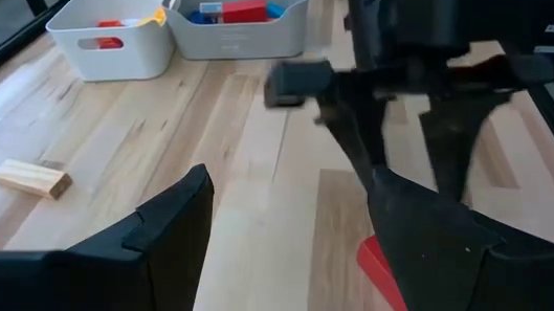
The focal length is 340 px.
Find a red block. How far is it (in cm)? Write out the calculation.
Pixel: (241, 12)
Endpoints: (222, 10), (265, 10)
Span in pixels = 265 - 222 = 43 px
Actual span ~ 5.9 cm
Distance from the camera = focal length * actual span / span in pixels = 340 * 5.9 / 43 = 46.7 cm
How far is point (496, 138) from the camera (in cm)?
34.3
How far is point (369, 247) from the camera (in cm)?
23.9
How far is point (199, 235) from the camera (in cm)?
8.8
